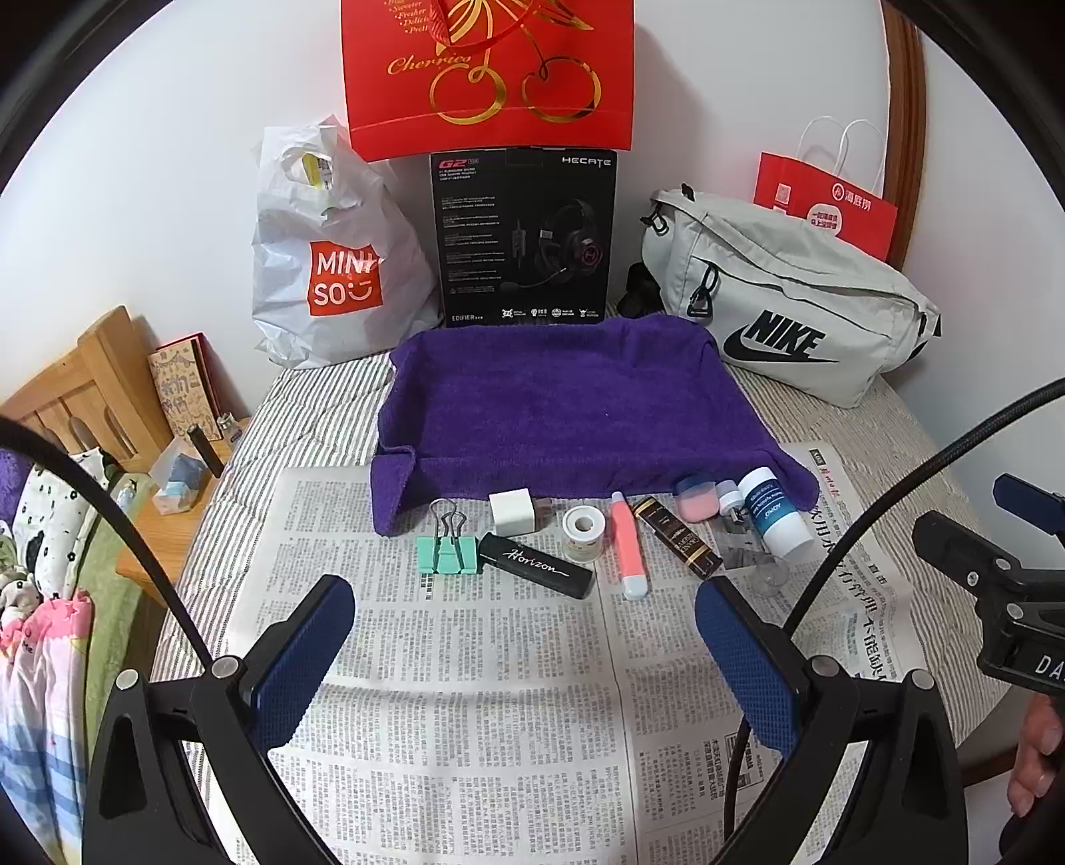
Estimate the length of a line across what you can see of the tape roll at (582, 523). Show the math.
Physical span ≈ 4.0 cm
Opposite edges: (584, 506), (584, 563)
Span in pixels = 563 − 506 = 57 px
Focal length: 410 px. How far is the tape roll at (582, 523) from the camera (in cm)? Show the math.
Distance from the camera = focal length × physical span / span in pixels = 410 × 4.0 / 57 = 28.8 cm
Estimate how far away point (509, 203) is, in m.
0.396
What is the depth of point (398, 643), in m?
0.236
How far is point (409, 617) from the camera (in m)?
0.250
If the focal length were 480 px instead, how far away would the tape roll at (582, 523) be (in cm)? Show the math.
Distance from the camera = focal length × physical span / span in pixels = 480 × 4.0 / 57 = 33.7 cm
